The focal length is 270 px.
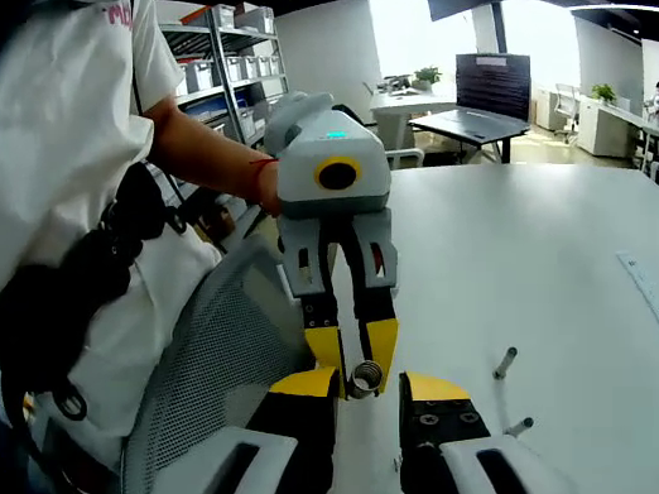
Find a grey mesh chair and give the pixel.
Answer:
(217, 353)

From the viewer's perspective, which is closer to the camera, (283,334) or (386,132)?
(283,334)

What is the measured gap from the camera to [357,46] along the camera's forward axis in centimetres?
313.4

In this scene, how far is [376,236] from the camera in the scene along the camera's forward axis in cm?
18.7

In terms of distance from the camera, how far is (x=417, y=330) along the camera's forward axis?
1.095ft

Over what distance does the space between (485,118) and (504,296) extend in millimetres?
728

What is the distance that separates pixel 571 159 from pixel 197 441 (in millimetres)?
3764

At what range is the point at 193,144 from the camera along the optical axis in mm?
273

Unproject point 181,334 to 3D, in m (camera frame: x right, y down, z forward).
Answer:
(-0.165, 0.094, 0.251)

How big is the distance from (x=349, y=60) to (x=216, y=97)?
248.4 cm

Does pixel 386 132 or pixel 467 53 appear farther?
pixel 386 132

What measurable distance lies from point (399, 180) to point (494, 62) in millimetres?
555

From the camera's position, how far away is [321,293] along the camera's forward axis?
0.549 ft

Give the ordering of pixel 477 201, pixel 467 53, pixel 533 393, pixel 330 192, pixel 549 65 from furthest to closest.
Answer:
pixel 549 65, pixel 467 53, pixel 477 201, pixel 533 393, pixel 330 192

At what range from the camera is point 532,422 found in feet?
0.489

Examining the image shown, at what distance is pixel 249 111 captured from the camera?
219.3 centimetres

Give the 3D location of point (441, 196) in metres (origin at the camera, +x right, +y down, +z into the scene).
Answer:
(0.262, -0.120, 0.587)

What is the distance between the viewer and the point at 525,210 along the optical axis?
47.0 centimetres
